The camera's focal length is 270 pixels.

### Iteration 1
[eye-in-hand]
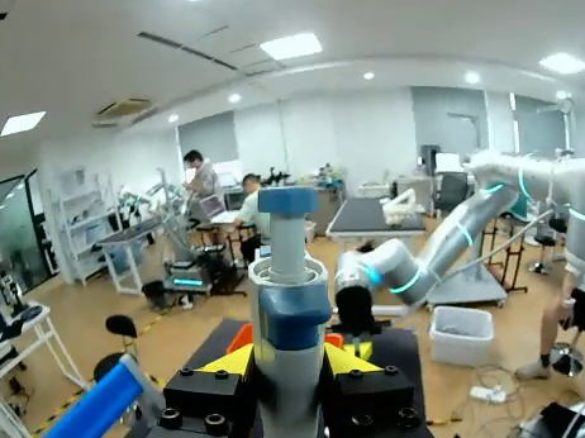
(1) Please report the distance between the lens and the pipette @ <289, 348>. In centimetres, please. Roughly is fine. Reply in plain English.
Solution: Somewhere near 8 centimeters.
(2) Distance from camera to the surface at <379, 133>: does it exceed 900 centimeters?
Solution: no
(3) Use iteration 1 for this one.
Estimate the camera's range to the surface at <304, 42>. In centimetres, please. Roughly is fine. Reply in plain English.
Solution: I'd say 253 centimeters.
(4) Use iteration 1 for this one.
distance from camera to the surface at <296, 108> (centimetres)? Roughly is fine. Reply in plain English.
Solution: About 516 centimeters.

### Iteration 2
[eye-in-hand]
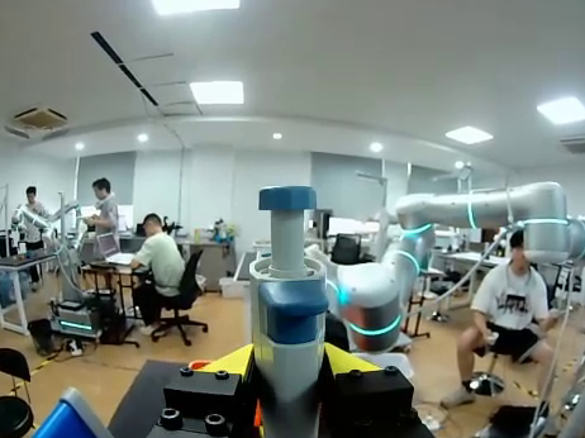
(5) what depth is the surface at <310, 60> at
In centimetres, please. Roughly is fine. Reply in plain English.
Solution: Looks like 222 centimeters.
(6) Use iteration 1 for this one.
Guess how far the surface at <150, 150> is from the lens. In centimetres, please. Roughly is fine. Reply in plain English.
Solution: The surface at <150, 150> sits about 542 centimeters away.

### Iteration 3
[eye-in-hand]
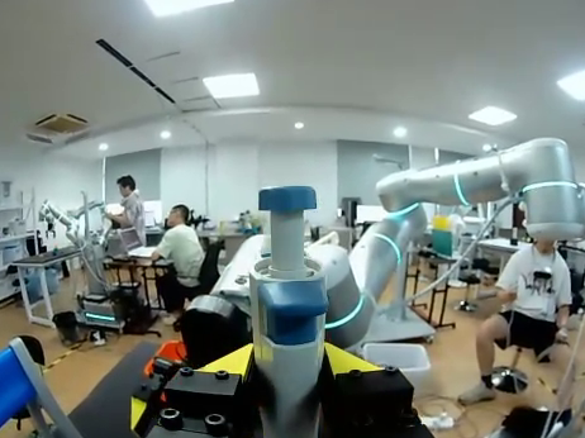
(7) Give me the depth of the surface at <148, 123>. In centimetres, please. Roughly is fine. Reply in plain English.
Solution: The camera is 355 centimeters from the surface at <148, 123>.
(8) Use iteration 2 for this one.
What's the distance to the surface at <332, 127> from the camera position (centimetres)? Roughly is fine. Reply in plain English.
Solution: About 391 centimeters from the camera.
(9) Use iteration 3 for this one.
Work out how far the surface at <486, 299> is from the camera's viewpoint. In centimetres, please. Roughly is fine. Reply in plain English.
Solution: Somewhere near 288 centimeters.
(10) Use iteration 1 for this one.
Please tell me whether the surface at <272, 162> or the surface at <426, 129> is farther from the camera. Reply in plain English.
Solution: the surface at <272, 162>
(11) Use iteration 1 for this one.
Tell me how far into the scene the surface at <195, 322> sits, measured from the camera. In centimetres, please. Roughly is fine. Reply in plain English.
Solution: It's roughly 226 centimeters from the lens.
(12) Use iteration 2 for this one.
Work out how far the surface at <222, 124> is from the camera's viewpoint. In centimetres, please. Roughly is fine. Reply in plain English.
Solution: About 382 centimeters from the camera.
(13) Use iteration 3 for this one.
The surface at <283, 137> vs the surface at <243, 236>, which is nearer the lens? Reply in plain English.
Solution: The surface at <243, 236> is in front.
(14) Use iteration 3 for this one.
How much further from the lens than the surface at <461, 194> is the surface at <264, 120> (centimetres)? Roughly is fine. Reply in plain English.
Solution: Around 361 centimeters, I think.
